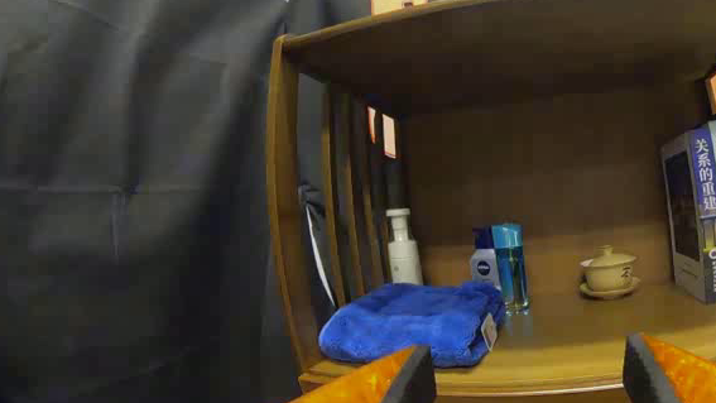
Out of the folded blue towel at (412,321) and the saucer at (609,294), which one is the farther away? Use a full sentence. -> For the folded blue towel at (412,321) versus the saucer at (609,294), the deeper object is the saucer.
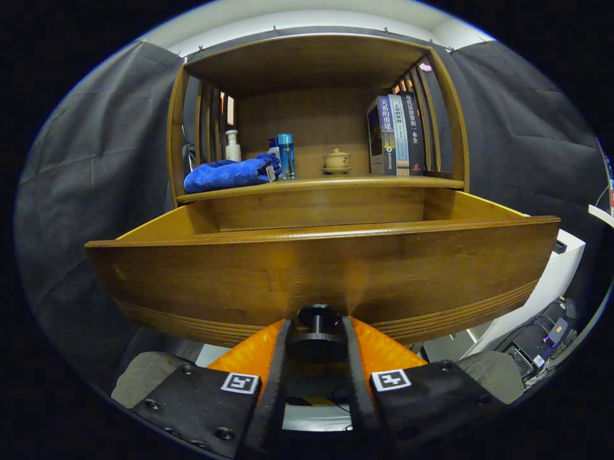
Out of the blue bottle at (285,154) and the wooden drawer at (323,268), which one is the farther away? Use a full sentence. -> For the blue bottle at (285,154) versus the wooden drawer at (323,268), the deeper object is the blue bottle.
